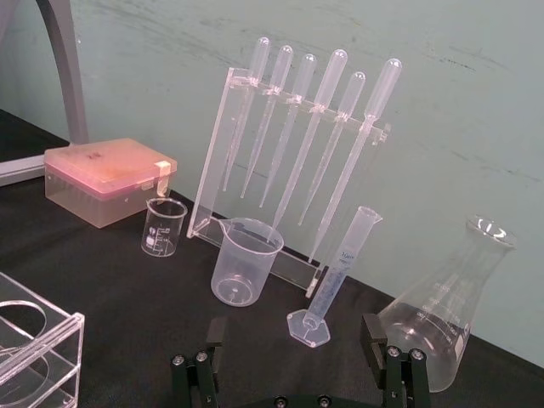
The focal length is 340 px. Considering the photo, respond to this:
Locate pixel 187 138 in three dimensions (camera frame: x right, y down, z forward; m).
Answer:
(-0.192, -0.154, 0.731)

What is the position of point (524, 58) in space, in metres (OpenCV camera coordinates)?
(0.361, -0.219, 0.480)

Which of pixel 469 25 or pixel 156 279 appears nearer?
pixel 156 279

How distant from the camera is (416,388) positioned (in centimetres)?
13.8

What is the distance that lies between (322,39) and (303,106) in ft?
1.072

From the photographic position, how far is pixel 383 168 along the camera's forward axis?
0.598 m

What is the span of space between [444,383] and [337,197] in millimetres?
194

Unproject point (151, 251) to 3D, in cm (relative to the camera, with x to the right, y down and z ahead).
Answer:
(-12.3, 4.2, 33.2)

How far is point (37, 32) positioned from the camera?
0.773m

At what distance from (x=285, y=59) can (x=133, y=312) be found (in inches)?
10.00

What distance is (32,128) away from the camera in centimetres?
49.1

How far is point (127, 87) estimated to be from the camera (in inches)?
29.02

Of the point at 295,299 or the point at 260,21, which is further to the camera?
the point at 260,21

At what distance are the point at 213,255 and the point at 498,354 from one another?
1.124ft

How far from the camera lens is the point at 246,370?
258mm

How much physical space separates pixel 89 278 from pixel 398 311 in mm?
280

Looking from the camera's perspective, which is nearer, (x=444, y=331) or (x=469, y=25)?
(x=444, y=331)

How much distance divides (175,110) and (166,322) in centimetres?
55.5

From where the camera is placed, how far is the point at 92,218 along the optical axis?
0.341 metres

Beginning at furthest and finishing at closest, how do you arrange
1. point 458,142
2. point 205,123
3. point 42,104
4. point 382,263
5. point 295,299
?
point 42,104
point 205,123
point 382,263
point 458,142
point 295,299

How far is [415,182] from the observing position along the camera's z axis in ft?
1.924

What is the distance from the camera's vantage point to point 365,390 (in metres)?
0.277

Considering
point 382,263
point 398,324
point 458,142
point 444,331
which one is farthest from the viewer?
point 382,263
